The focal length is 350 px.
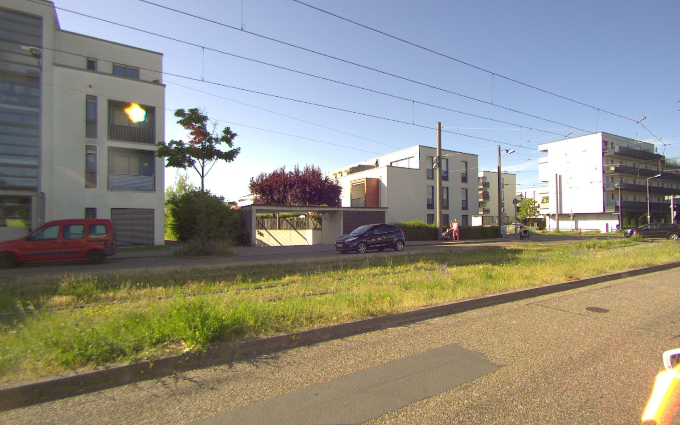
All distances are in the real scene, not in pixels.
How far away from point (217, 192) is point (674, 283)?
90.6 ft

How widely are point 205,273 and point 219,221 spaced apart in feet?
46.9

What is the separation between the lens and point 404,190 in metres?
33.9

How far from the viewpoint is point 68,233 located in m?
13.4

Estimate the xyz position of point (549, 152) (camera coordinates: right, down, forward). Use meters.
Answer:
(39.72, -11.47, 66.92)

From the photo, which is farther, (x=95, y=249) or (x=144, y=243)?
(x=144, y=243)

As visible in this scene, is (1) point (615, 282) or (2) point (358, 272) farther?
(2) point (358, 272)

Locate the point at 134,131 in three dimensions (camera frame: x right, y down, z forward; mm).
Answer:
(-12756, -4911, 21321)

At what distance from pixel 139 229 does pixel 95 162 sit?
438cm

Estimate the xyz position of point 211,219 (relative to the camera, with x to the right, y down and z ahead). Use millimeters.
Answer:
(-8330, 252, 22151)

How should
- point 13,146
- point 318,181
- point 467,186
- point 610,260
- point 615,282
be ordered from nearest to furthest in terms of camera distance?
point 615,282 → point 610,260 → point 13,146 → point 318,181 → point 467,186

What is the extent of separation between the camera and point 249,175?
36.6 m

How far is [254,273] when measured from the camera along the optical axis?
31.5ft

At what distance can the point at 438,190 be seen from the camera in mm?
30435

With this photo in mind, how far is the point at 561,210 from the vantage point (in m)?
66.7

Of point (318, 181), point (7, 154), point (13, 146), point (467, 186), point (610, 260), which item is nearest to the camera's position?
point (610, 260)

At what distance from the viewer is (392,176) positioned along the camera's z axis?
33021 mm

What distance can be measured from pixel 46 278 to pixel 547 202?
7514 cm

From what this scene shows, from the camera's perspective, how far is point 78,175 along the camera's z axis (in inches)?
775

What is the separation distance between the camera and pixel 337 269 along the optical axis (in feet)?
33.1

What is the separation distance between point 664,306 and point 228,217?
20.8 m

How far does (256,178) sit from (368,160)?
13.7 meters

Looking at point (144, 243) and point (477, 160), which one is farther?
point (477, 160)
